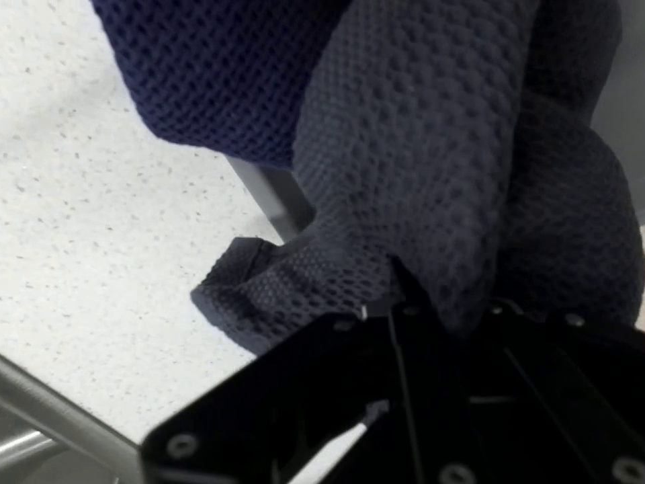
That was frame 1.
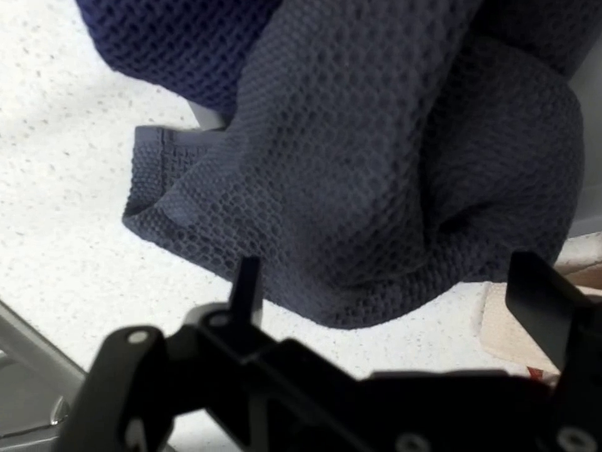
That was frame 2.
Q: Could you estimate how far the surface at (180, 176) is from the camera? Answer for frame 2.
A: 237 millimeters
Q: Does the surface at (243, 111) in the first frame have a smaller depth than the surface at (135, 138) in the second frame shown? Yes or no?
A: Yes
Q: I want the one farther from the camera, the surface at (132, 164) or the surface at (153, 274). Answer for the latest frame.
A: The surface at (153, 274)
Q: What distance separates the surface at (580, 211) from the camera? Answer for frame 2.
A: 249 millimeters
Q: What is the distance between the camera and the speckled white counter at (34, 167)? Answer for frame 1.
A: 250 millimeters
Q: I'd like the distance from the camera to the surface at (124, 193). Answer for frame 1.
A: 262 millimeters
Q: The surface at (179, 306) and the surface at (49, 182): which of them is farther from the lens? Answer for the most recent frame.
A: The surface at (179, 306)
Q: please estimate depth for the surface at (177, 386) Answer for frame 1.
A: 359 millimeters
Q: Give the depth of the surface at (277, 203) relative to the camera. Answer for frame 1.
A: 252 millimeters
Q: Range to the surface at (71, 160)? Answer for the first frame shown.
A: 249 millimeters
